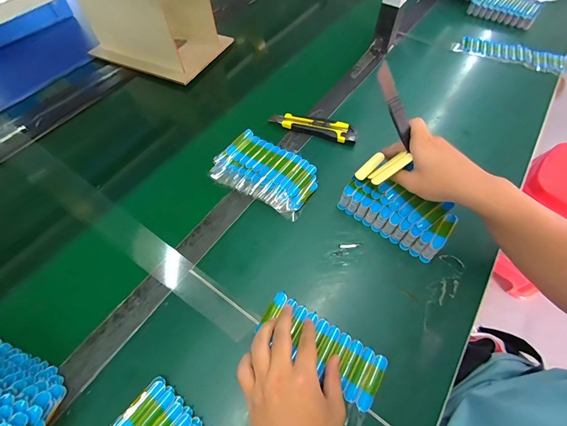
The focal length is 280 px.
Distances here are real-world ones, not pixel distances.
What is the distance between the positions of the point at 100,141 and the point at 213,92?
1.071ft

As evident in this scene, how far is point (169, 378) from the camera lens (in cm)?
33.3

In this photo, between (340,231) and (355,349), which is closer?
(355,349)

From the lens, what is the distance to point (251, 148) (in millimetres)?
487

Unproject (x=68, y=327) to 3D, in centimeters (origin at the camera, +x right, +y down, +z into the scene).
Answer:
(-70.2, 37.5, 91.9)

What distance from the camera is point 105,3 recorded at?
0.579 m

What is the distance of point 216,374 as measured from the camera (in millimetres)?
343

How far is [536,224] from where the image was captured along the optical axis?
1.066ft

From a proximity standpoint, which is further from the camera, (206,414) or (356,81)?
(356,81)

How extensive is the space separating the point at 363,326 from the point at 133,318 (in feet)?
0.980

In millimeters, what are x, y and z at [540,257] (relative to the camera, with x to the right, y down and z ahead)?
(304, 53, 332)

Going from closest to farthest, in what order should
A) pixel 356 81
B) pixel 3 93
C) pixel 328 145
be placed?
pixel 328 145 → pixel 356 81 → pixel 3 93

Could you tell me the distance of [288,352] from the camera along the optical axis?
297 millimetres

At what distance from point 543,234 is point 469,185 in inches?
3.81

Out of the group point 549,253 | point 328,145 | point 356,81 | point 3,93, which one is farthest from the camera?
point 3,93

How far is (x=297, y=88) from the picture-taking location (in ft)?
2.349

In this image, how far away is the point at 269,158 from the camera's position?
468mm

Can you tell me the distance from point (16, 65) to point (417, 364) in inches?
43.65

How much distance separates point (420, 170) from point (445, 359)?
235 mm

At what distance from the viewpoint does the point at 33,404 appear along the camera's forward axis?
0.286 meters

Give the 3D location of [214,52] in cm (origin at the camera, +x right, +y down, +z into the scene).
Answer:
(-16.8, -38.9, 68.4)

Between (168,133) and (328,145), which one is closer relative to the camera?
(328,145)

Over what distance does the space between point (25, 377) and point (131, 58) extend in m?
0.659
